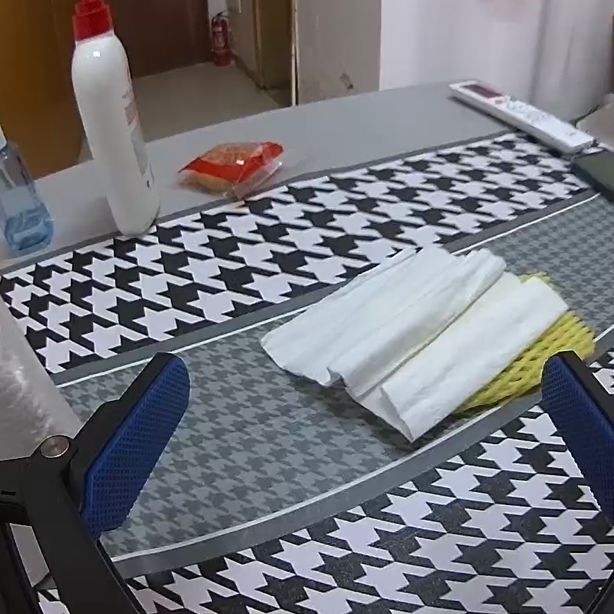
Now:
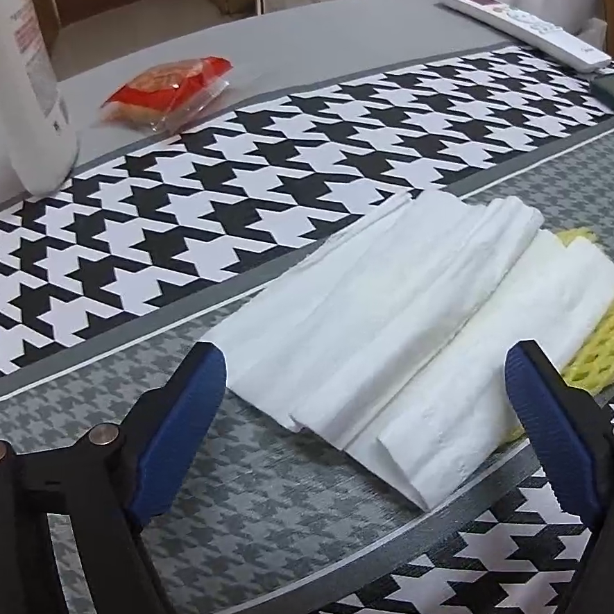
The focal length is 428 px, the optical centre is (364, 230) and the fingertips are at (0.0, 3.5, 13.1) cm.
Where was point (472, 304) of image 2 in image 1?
[448, 315]
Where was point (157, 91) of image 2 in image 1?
[226, 165]
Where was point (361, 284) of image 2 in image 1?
[375, 304]
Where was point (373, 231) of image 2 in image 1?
[386, 274]
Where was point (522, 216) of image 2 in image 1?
[489, 262]
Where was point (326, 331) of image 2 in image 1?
[350, 332]
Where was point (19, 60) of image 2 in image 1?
[127, 130]
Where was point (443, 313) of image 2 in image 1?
[425, 318]
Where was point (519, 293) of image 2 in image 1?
[483, 310]
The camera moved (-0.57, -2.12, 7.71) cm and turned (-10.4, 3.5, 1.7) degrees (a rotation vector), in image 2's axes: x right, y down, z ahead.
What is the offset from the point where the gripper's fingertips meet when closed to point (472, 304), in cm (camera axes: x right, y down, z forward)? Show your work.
Match in image 1: (448, 315)
Lens distortion: small
Without the rotation = (448, 315) rotated by (10.4, -3.5, -1.7) degrees = (421, 234)
Disparity in y = 234 - 304 = -70 px
Pixels from centre = 234 - 230 = 4 px
Depth = (focal length * move down - pixels from centre * move ahead) / disparity = (428 * (-2.12) - 4 * 7.71) / (-70) = (-907.36 - 30.84) / (-70) = -938.2 / (-70) = 13.4 cm
Right of the camera = (x - centre x) * depth / focal length = (472 - 364) * 13.4 / 428 = 3.4 cm
Down from the camera = (y - centre y) * depth / focal length = (304 - 230) * 13.4 / 428 = 2.3 cm
From the fingertips = (right, down, depth) - fingertips = (3.4, 2.3, 13.4) - (0.0, 3.5, 13.1) = (3.4, -1.2, 0.3) cm
Is that point where the fingertips would close? maybe
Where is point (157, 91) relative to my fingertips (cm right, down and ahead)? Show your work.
Match in image 1: (226, 165)
Lens distortion: too large to triangulate
Depth ~ 23.0 cm
Right of the camera ~ -12.7 cm
Down from the camera ~ -8.5 cm
From the fingertips = (right, down, depth) - fingertips = (-12.7, -8.5, 23.0) - (0.0, 3.5, 13.1) = (-12.7, -12.0, 9.9) cm
Is that point where the fingertips would close? no
